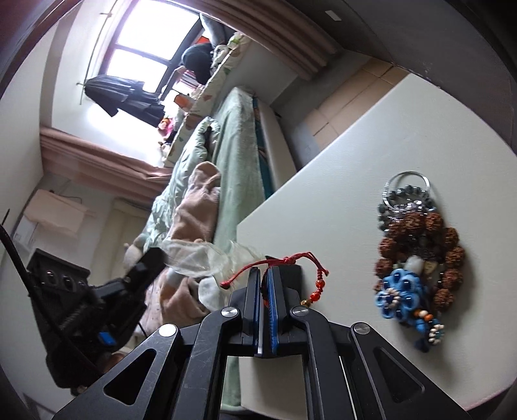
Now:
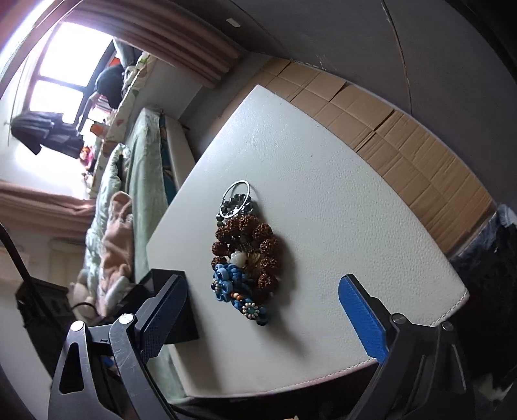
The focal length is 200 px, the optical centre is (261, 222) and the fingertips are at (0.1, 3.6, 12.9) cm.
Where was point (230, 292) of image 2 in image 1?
[415, 309]
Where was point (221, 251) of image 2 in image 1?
[394, 252]
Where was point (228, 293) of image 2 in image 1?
[412, 310]
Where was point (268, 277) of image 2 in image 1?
[449, 293]
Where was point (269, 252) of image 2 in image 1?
[459, 263]
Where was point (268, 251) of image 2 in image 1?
[459, 262]
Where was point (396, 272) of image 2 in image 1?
out of view
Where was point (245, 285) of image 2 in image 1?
[427, 301]
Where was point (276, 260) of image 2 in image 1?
[462, 274]
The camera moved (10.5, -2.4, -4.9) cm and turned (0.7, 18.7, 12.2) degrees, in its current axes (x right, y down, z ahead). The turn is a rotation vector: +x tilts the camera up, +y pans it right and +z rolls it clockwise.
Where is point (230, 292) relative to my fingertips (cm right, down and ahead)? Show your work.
Same point in image 1: (415, 309)
Lens distortion: too large to triangulate
Estimated depth ~ 17.4 cm
Right of the camera ~ -2.8 cm
Down from the camera ~ 6.4 cm
Offset = (right, down, depth) - fingertips = (-2.8, 6.4, 17.4) - (0.1, 3.6, 12.9) = (-2.9, 2.8, 4.5) cm
Between the fingers? no
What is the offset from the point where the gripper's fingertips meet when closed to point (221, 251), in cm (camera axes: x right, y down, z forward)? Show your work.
Same point in image 1: (394, 252)
Lens distortion: too large to triangulate
Estimated depth ~ 21.5 cm
Right of the camera = (x - centre x) * depth / focal length = (221 - 261) * 21.5 / 200 = -4.3 cm
Down from the camera = (y - centre y) * depth / focal length = (251 - 222) * 21.5 / 200 = 3.1 cm
Offset = (right, down, depth) - fingertips = (-4.3, 3.1, 21.5) - (0.1, 3.6, 12.9) = (-4.4, -0.5, 8.6) cm
Between the fingers? no
